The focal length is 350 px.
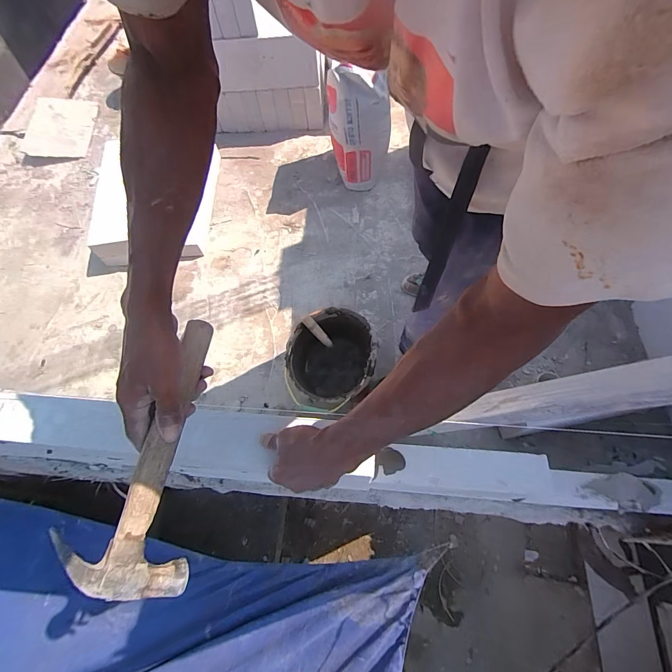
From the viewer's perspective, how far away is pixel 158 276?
0.367 meters

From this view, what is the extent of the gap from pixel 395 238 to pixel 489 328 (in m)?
1.193

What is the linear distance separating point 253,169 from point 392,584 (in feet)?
7.306

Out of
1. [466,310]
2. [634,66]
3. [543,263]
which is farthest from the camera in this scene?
[466,310]

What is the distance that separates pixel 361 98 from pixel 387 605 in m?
2.390

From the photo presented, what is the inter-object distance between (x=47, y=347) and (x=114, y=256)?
41.2 centimetres

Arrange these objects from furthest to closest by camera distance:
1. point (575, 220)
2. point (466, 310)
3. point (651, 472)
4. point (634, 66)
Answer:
point (651, 472)
point (466, 310)
point (575, 220)
point (634, 66)

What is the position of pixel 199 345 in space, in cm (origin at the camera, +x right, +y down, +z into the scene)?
(-16.9, 1.1, 43.7)

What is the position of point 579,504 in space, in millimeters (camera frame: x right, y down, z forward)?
(559, 386, 806)

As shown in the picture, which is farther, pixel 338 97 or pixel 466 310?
pixel 338 97

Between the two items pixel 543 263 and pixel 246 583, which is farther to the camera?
pixel 246 583

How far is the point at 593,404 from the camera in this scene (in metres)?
0.389

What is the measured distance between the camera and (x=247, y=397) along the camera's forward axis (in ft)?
3.778

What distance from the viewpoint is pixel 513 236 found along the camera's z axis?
204 millimetres

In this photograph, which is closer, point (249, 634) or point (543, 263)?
point (543, 263)

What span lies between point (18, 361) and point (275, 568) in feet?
6.324

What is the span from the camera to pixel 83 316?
129.3cm

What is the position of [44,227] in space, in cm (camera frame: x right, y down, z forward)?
(-120.4, -44.9, 145.0)

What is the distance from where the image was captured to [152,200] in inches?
13.87

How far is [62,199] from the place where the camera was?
4.973ft

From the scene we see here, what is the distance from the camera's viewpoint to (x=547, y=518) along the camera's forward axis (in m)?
0.947

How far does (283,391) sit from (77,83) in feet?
6.269

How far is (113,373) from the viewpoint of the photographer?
121.8 centimetres
